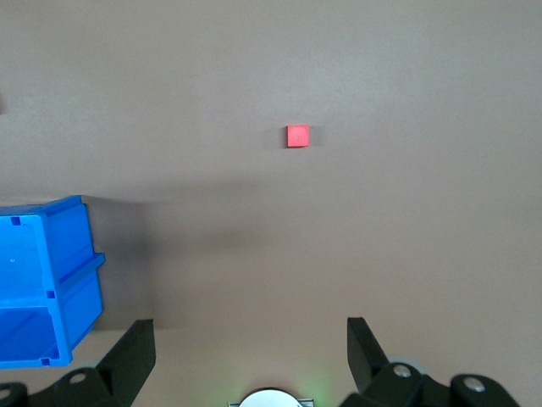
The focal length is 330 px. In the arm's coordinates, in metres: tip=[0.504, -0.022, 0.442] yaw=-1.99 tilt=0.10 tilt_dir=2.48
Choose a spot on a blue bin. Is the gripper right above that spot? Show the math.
Blue bin: pixel (49, 262)
Spot straight below the gripper: (270, 186)
Offset right in the picture ≈ -0.320 m
Offset up in the picture ≈ -0.086 m
Picture right, in the arm's axes = (cos(yaw), sin(yaw)) = (cos(-1.99), sin(-1.99)) = (-0.407, -0.913)
Picture up, in the arm's axes = (-sin(yaw), cos(yaw)) = (0.913, -0.407)
Move = offset right × picture right + offset up × picture up = -0.320 × (-0.407, -0.913) + (-0.086) × (0.913, -0.407) = (0.052, 0.327) m
Target = tip + move = (0.504, -0.022) + (0.052, 0.327) = (0.556, 0.305) m
Distance to move = √(0.052² + 0.327²) = 0.331 m
Lined up (within 0.02 m)? 0.331 ≥ 0.02, so no
